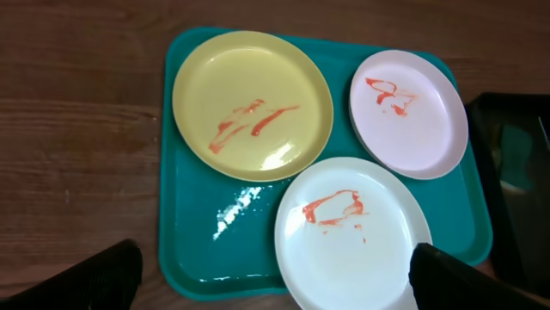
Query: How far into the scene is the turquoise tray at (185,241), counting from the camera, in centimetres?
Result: About 28 cm from the camera.
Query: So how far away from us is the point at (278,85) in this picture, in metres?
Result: Its depth is about 0.35 m.
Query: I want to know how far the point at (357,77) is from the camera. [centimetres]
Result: Roughly 37 cm.
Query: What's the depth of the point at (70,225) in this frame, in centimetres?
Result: I'd say 26 cm.
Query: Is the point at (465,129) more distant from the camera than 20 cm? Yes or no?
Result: yes
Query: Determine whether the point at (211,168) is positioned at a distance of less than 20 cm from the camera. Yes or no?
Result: no
